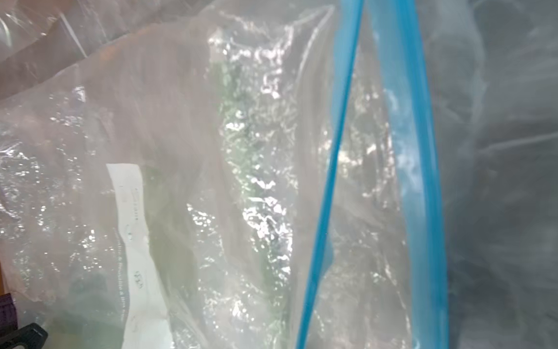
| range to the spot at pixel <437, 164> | 106 mm |
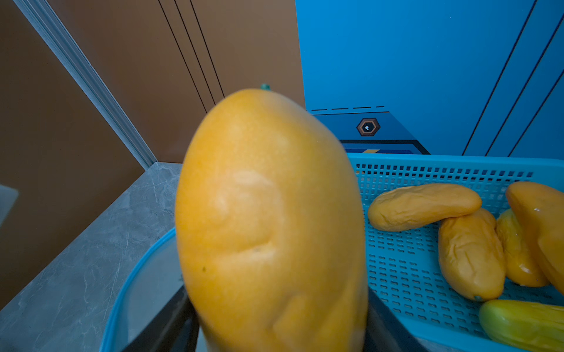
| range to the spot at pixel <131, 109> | 624 mm |
